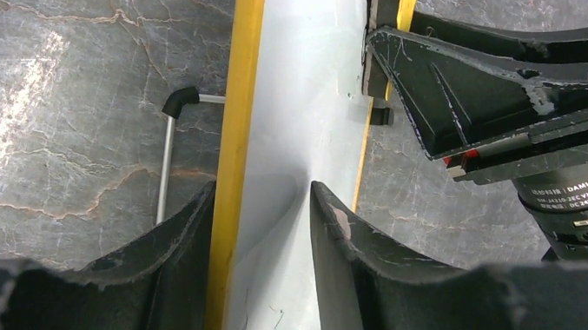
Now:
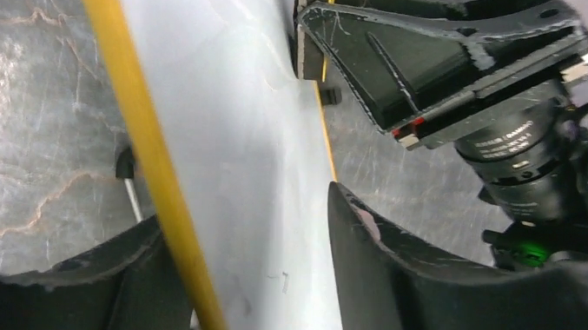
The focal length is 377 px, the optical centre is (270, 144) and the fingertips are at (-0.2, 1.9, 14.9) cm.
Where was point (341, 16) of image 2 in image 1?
[405, 42]
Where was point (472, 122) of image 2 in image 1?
[524, 165]
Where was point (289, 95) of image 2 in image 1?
[343, 108]
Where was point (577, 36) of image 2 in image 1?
out of view
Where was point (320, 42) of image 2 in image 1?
[383, 63]
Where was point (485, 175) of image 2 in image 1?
[543, 227]
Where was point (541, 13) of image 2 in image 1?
out of view
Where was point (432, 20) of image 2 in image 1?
[497, 57]
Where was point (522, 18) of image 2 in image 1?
out of view
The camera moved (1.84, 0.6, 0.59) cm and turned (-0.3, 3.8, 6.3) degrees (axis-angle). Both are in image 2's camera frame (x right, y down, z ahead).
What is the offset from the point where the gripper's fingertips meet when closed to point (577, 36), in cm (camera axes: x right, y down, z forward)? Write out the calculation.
Match in image 1: out of view, so can't triangulate
Depth: about 15.8 cm
Right of the camera: about 13.1 cm
Down from the camera: about -4.6 cm
Offset = (right, down, depth) - fingertips = (13.1, -4.6, 15.8) - (-0.2, 1.9, 14.9) = (13.3, -6.5, 0.9) cm
Would the fingertips close on that exact spot? no
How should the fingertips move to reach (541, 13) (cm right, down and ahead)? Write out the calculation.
Match in image 1: out of view, so can't triangulate
Depth: about 16.7 cm
Right of the camera: about 12.2 cm
Down from the camera: about -5.9 cm
Offset = (right, down, depth) - fingertips = (12.2, -5.9, 16.7) - (-0.2, 1.9, 14.9) = (12.4, -7.8, 1.8) cm
Would the fingertips close on that exact spot? no
